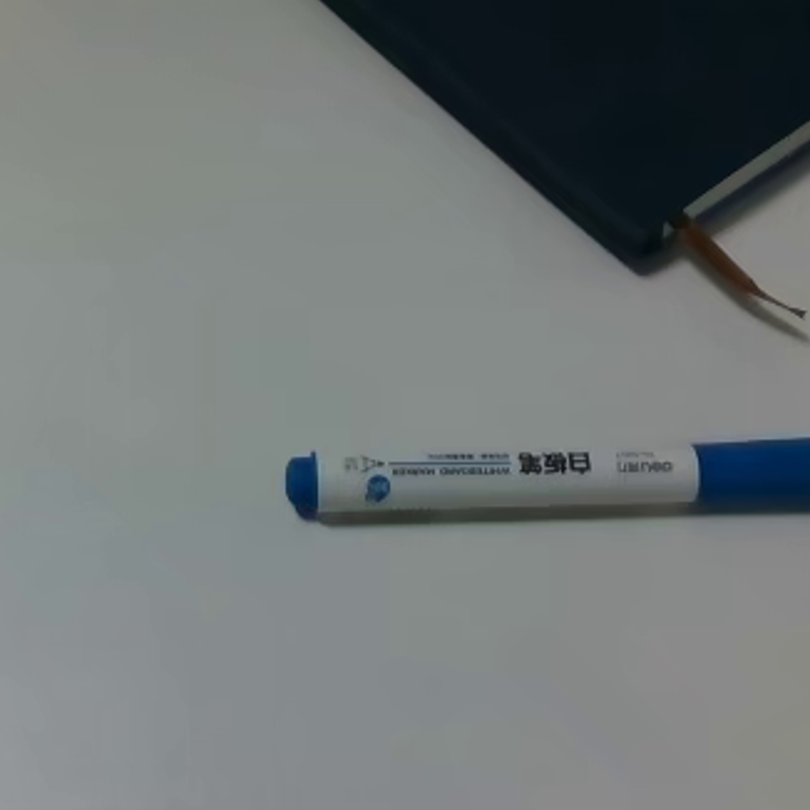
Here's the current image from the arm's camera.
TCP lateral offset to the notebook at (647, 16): Right 12 cm.
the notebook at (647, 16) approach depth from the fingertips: 38 cm.
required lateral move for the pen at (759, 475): Right.
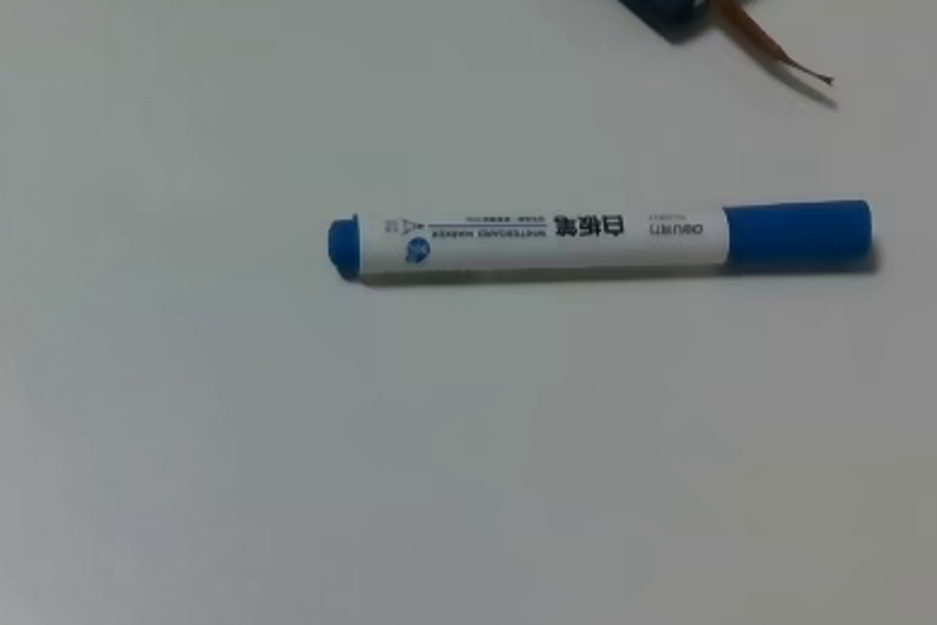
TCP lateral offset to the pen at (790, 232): Right 13 cm.
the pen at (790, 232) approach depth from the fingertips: 25 cm.
